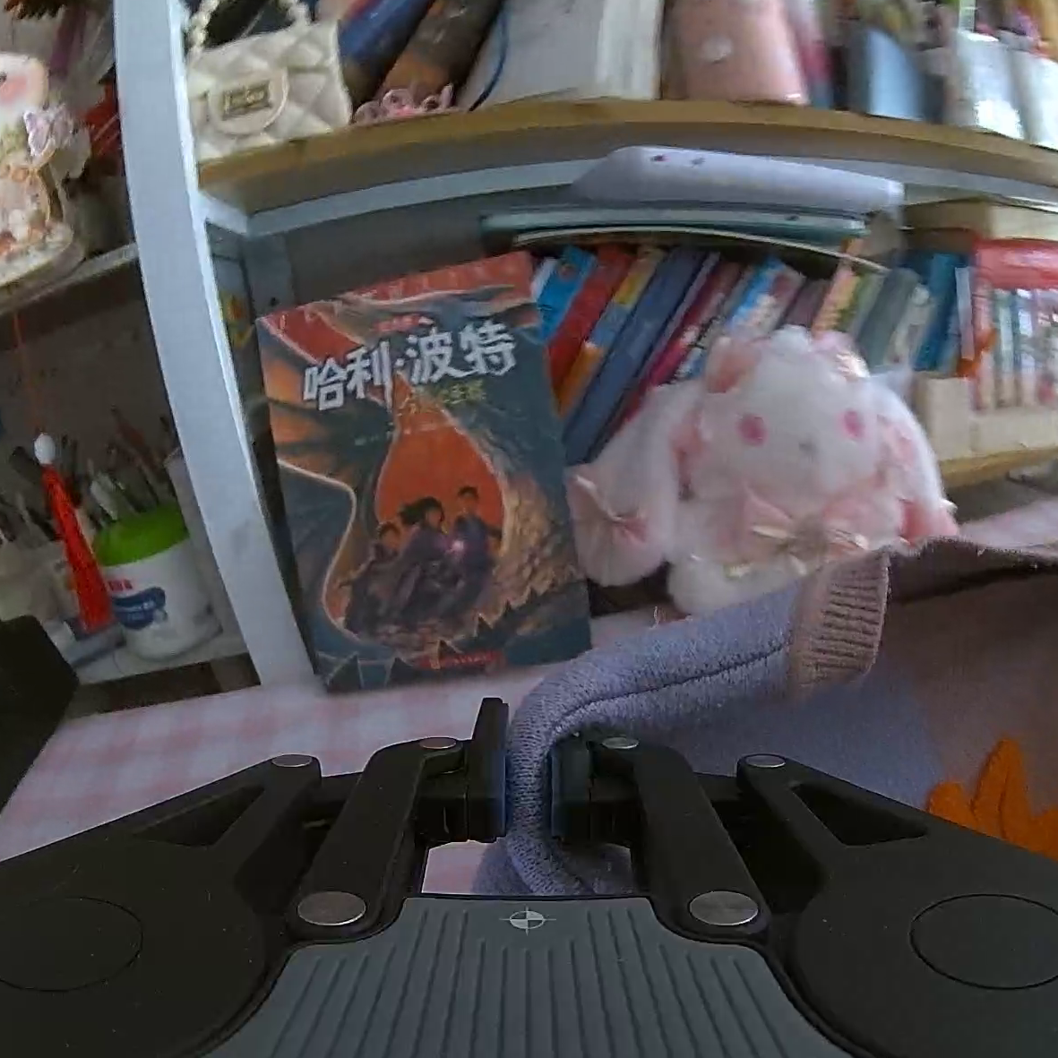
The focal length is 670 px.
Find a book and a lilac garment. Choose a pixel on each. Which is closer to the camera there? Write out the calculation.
Book: pixel (410, 399), depth ≈ 36.2 cm
Lilac garment: pixel (709, 686), depth ≈ 12.9 cm
Compare the depths: 12.9 < 36.2
Closer: lilac garment
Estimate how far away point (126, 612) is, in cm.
43.9
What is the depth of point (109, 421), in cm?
58.7
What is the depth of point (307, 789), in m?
0.090
